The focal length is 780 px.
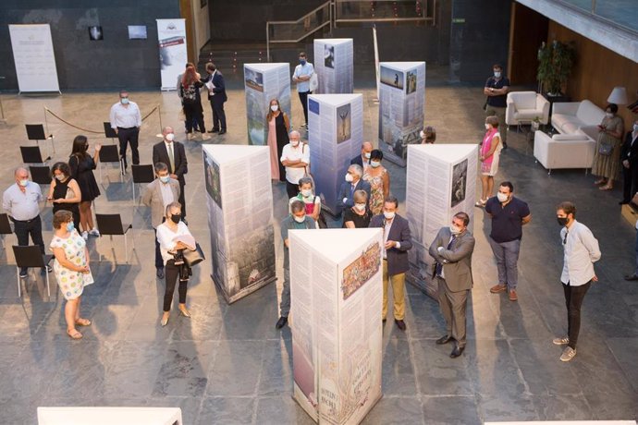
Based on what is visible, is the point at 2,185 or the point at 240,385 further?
the point at 2,185

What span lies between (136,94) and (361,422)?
53.6 ft

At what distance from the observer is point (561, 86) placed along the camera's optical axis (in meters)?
18.3

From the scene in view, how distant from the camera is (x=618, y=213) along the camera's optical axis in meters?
12.4

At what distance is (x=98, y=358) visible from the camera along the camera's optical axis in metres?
8.72

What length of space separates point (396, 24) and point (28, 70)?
11008 millimetres

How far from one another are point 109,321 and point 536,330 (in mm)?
5098

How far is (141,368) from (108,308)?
5.08ft

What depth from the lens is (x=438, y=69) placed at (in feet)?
79.6

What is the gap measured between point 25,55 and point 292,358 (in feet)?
54.4

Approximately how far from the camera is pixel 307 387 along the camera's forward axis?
24.6ft

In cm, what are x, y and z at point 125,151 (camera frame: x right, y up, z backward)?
(-367, 116, -1480)

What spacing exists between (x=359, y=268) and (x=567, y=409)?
2.71m

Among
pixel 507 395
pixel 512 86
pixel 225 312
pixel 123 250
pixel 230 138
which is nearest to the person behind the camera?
pixel 507 395

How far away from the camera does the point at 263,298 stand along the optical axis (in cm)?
994

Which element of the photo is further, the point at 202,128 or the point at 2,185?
the point at 202,128

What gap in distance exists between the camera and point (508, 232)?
934 centimetres

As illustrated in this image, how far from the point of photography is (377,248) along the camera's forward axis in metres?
7.14

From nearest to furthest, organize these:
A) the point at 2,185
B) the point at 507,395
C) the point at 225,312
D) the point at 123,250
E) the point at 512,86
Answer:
the point at 507,395, the point at 225,312, the point at 123,250, the point at 2,185, the point at 512,86

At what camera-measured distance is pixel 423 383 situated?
8.13 meters

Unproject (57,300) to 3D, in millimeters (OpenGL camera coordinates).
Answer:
(-3347, -1131, -10008)

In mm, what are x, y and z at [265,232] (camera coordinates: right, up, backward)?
(-675, -253, -9922)
